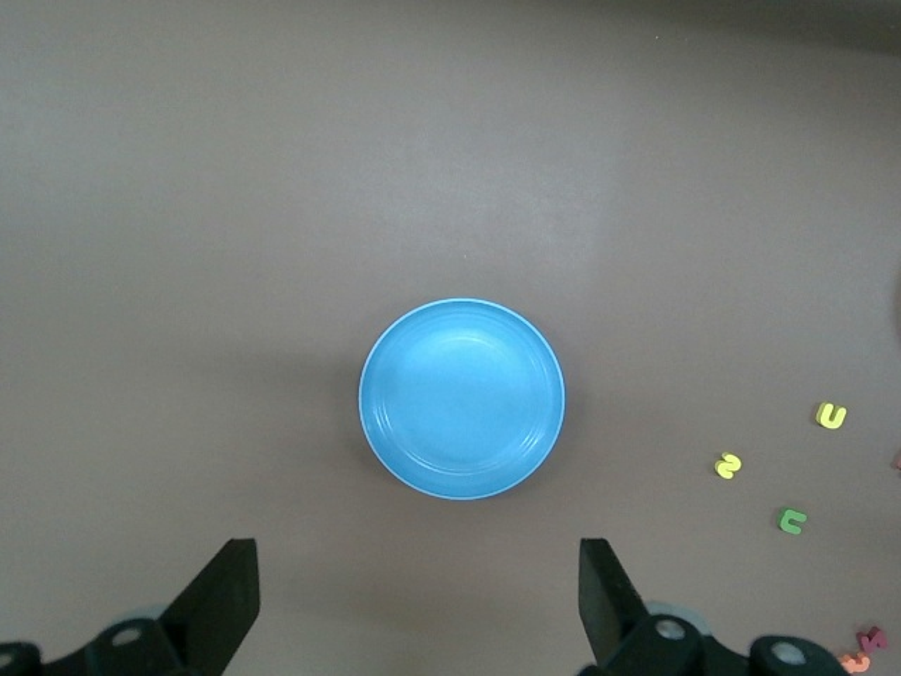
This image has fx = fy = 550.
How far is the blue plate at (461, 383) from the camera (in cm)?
53.1
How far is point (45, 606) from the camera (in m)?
0.572
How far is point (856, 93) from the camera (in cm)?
51.3
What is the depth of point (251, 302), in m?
0.535
